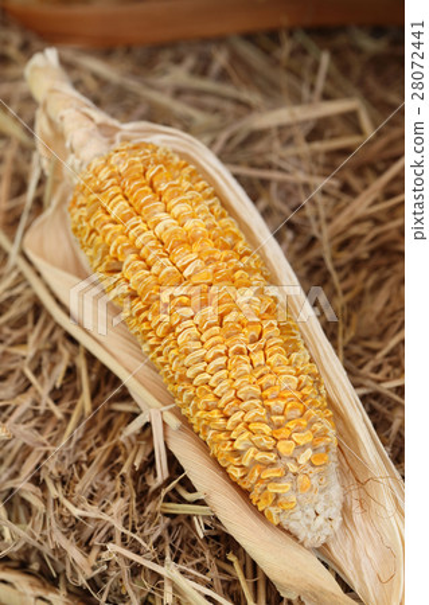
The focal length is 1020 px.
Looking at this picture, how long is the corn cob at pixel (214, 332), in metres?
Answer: 0.155 m
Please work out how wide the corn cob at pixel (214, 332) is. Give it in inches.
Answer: 1.9 in
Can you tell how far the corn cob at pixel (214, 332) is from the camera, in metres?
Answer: 0.359 m
